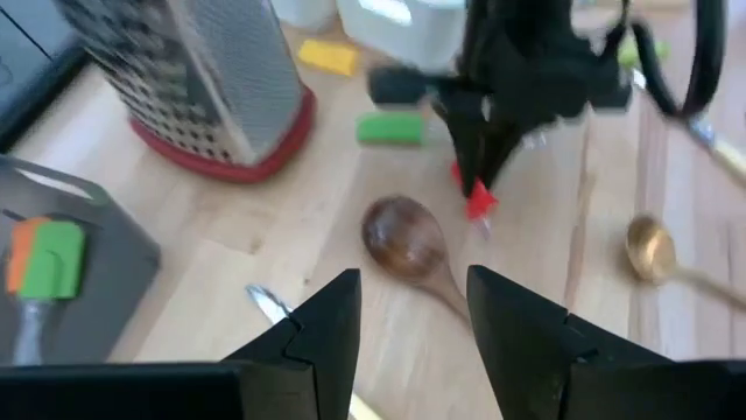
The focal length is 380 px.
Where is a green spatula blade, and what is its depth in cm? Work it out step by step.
Location: (55, 260)
Opposite edges: (47, 299), (57, 222)
Span in the image = sqrt((57 - 47)^2 + (299 - 222)^2) = 78 px
Physical span: about 6.0 cm
Depth = focal length * physical span / span in the image = 380 * 6.0 / 78 = 29.2 cm
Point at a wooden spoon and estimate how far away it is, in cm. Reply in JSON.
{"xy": [402, 233], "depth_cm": 28.0}
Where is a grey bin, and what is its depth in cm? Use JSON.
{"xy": [86, 322], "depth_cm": 27.0}
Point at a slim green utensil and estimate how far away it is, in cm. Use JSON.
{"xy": [50, 285], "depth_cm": 27.3}
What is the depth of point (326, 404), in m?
0.066
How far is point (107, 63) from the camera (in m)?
0.246
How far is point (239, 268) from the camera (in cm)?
29.1
